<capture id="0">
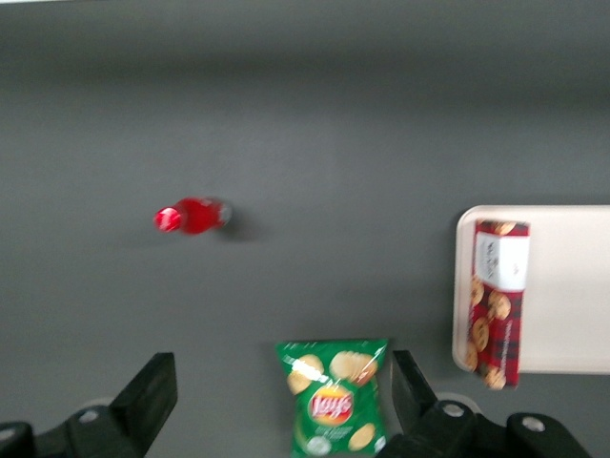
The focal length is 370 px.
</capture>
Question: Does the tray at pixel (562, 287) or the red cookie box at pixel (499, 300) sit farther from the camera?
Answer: tray

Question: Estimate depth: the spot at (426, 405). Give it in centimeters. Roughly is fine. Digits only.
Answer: 11

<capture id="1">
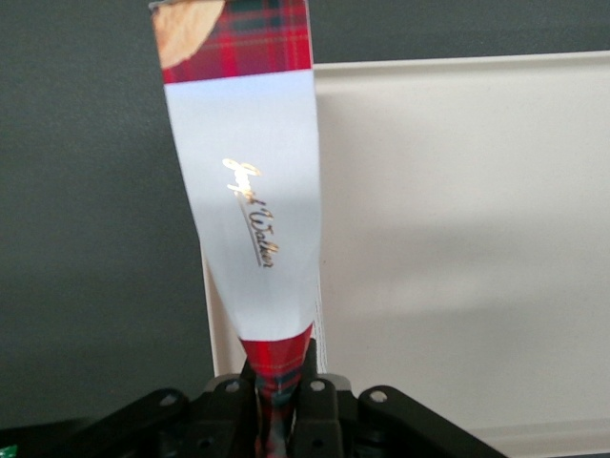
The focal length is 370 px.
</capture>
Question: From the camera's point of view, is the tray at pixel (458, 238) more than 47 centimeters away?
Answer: nope

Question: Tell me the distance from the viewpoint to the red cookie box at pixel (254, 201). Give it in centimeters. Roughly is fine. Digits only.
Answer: 10

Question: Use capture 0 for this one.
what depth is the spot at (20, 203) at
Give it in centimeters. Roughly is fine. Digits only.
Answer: 61

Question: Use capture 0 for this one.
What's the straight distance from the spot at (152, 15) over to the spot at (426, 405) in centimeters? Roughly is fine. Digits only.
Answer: 67

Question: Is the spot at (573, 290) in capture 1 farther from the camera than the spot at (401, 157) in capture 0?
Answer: nope

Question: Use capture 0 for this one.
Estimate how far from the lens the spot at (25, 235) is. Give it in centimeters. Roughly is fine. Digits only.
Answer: 61

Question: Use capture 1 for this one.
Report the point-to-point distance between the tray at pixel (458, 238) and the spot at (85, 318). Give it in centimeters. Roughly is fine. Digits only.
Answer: 25

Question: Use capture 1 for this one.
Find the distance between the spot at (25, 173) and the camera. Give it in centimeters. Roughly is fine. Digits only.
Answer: 22

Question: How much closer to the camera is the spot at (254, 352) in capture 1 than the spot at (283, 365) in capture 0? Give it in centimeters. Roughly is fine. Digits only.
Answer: 47

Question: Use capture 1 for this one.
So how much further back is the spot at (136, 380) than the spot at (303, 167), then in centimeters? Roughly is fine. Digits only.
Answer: 15

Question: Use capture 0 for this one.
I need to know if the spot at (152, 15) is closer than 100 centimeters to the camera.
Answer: yep

